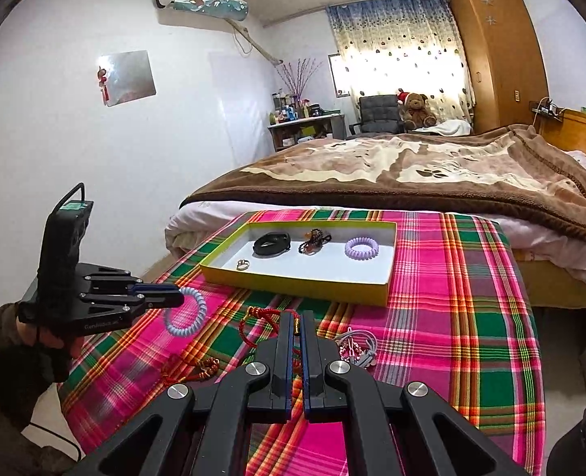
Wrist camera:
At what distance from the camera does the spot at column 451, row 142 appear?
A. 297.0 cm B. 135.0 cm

B. 135.0 cm

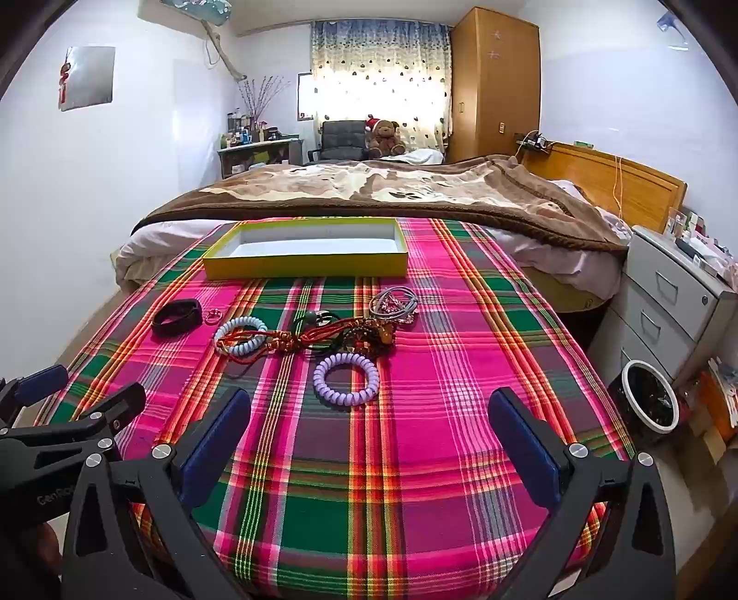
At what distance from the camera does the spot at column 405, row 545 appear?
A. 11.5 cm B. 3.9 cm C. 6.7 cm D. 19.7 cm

A. 11.5 cm

